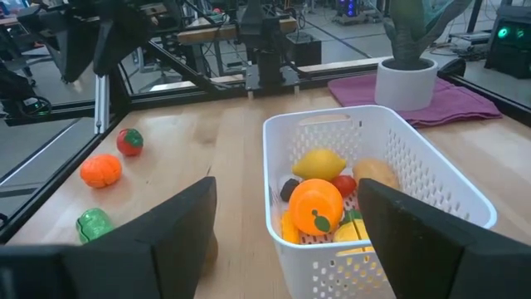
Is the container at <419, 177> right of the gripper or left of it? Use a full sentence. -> Compared with the jaws, the container at <419, 177> is off to the right.
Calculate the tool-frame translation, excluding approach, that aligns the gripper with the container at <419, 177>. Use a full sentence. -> In the gripper's frame, pointing the fingers straight at the container at <419, 177> calls for a shift of 137 mm right and 61 mm down.
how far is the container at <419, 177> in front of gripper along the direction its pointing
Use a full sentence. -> The forward offset of the container at <419, 177> from the gripper's fingertips along the gripper's pointing direction is 135 mm.
